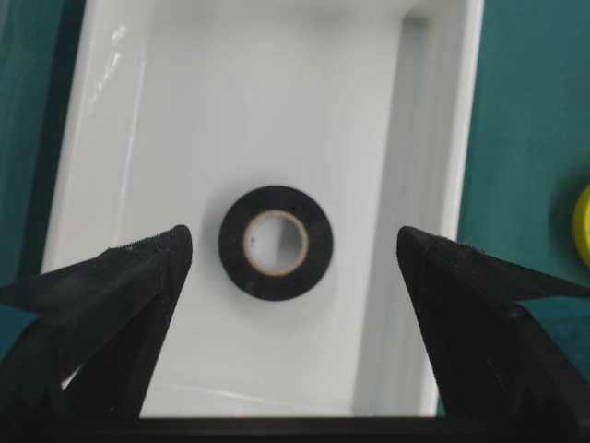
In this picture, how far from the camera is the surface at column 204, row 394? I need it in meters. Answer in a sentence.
The camera is separated from the surface at column 204, row 394 by 0.356 meters.
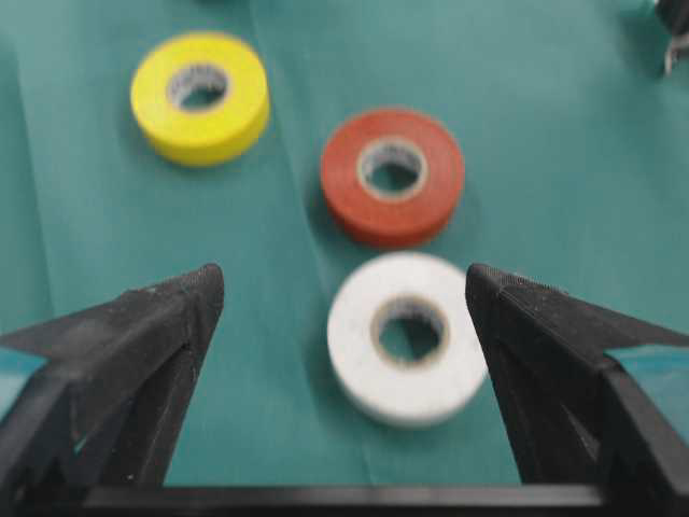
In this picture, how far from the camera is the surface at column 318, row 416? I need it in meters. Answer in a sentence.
The camera is separated from the surface at column 318, row 416 by 0.316 meters.
